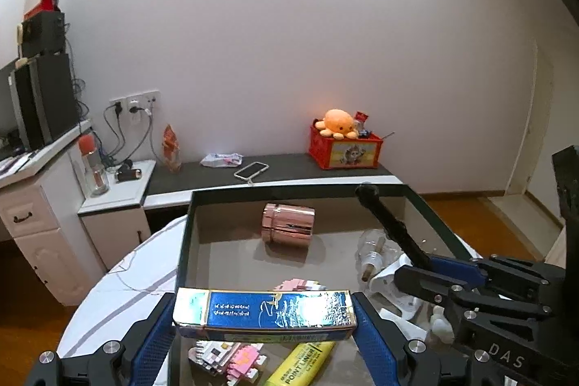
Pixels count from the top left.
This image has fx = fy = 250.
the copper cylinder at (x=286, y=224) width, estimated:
5.1 cm
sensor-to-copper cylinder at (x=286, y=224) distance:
24.8 cm
